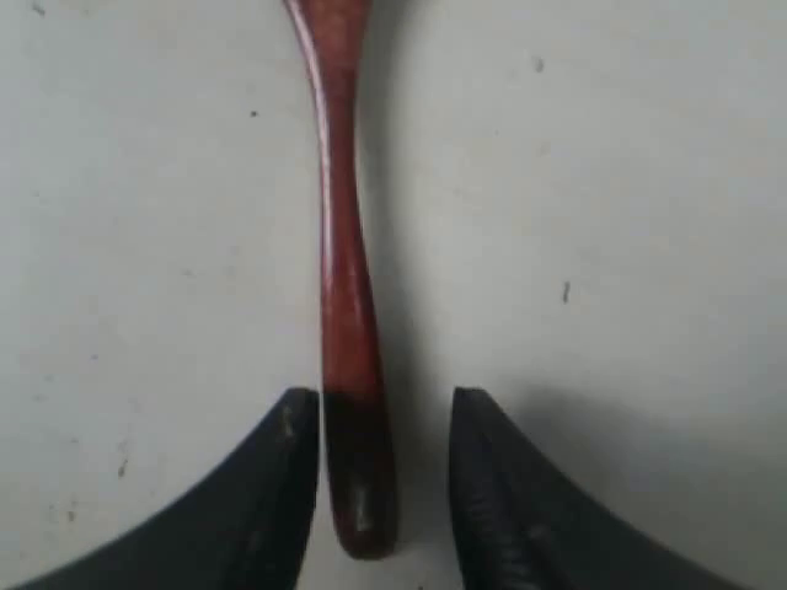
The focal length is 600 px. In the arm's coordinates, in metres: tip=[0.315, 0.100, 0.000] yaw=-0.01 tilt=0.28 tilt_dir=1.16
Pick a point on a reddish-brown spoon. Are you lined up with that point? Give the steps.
Reddish-brown spoon: at (328, 25)
Going straight down, the gripper lands at: (383, 416)
Error right in the picture ≈ -0.012 m
Error up in the picture ≈ 0.081 m
Picture right, in the arm's axes = (cos(yaw), sin(yaw)) = (cos(-0.01), sin(-0.01)) = (1.000, -0.010)
Picture up, in the arm's axes = (-sin(yaw), cos(yaw)) = (0.010, 1.000)
Move = error right × picture right + error up × picture up = -0.012 × (1.000, -0.010) + 0.081 × (0.010, 1.000) = (-0.011, 0.081) m
Goal = tip + move = (0.315, 0.100) + (-0.011, 0.081) = (0.304, 0.181) m
Distance to move = √((-0.011)² + 0.081²) = 0.082 m
Lined up (within 0.02 m)? 0.082 ≥ 0.02, so no
